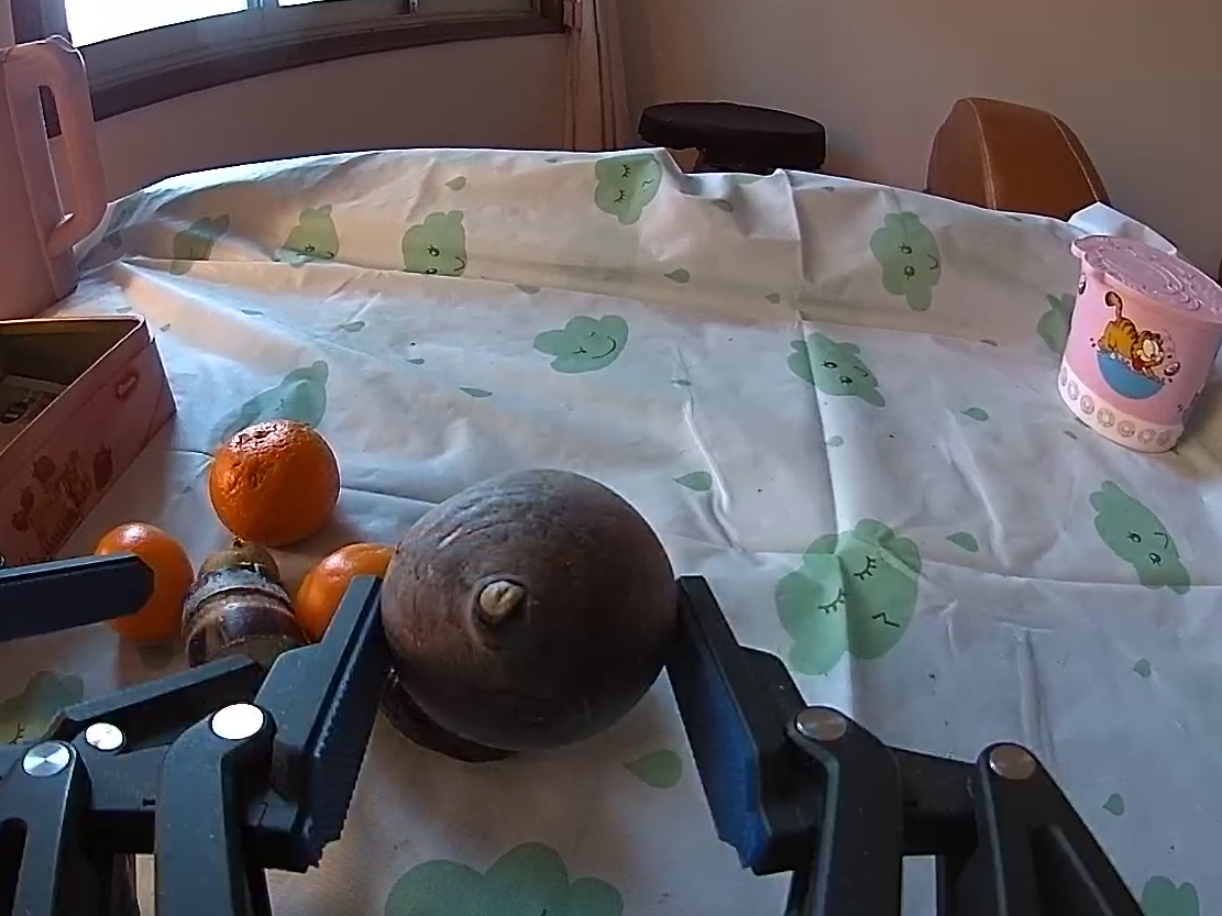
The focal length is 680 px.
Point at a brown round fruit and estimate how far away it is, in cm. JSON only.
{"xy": [530, 593], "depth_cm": 9.1}
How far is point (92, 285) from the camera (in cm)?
44.9
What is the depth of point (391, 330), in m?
0.351
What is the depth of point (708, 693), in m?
0.087
